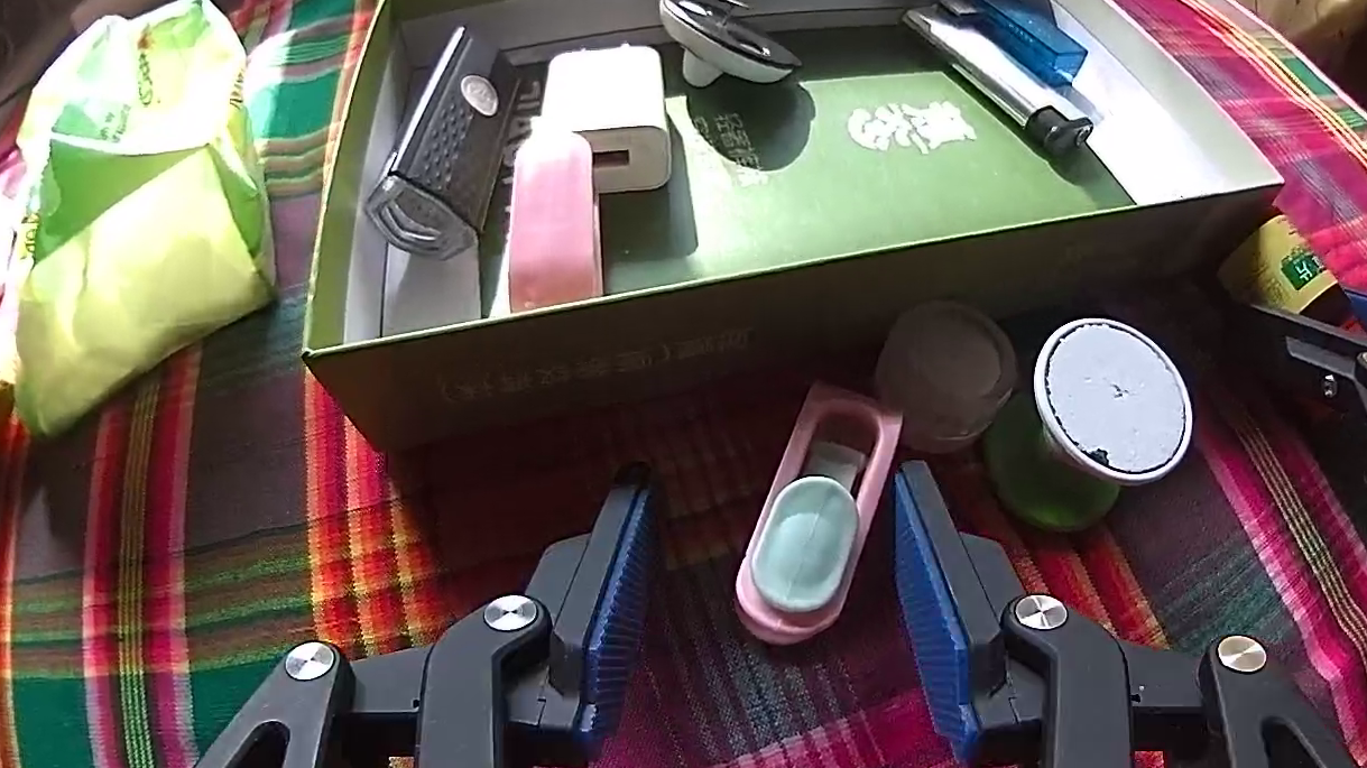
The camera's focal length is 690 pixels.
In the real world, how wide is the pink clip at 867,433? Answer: I'd put it at 0.7 inches.
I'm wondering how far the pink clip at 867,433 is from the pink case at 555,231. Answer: It comes to 2.9 inches.
